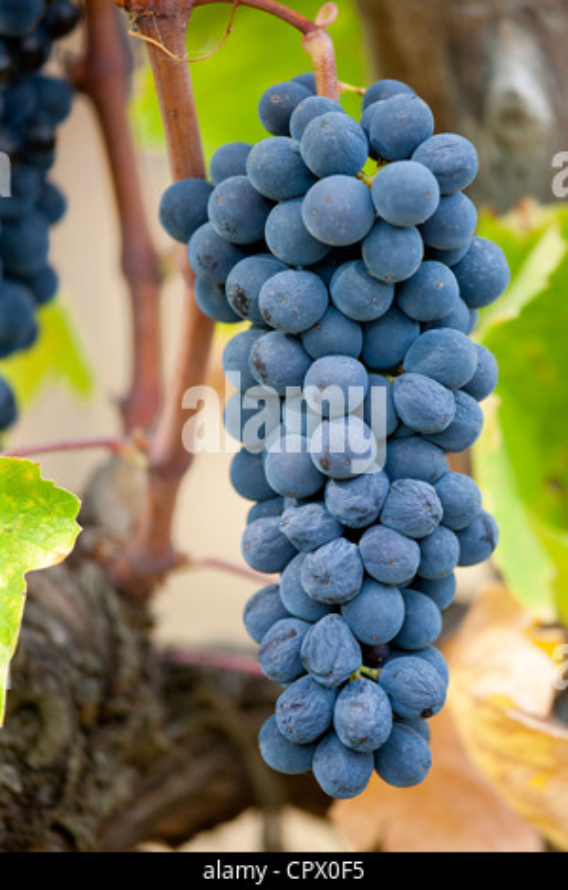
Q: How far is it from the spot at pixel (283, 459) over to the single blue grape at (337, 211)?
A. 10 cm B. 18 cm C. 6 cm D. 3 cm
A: C
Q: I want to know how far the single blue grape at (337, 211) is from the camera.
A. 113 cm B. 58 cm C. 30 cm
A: C
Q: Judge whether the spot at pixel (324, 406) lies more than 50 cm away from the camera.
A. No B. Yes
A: A
